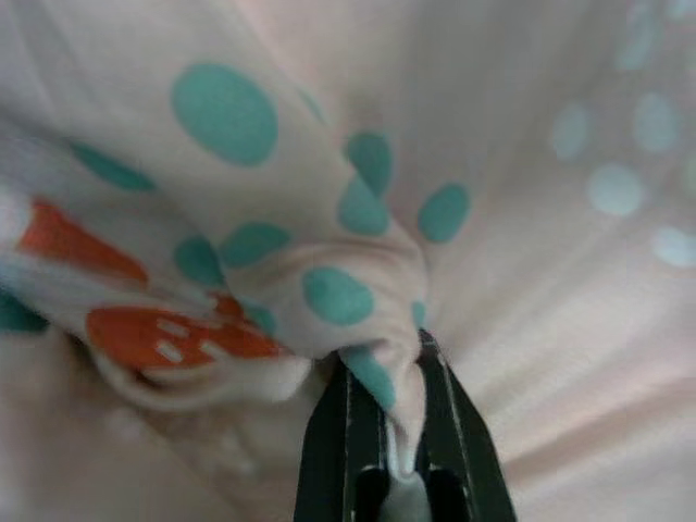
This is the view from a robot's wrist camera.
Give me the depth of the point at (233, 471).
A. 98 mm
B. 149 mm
A
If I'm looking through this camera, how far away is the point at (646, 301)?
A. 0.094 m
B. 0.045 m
A
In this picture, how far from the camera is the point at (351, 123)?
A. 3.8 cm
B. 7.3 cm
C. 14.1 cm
B
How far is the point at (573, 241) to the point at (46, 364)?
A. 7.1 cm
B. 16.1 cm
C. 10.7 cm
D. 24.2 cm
C
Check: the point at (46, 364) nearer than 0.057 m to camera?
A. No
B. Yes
A
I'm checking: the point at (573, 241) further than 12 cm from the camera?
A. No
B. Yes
A
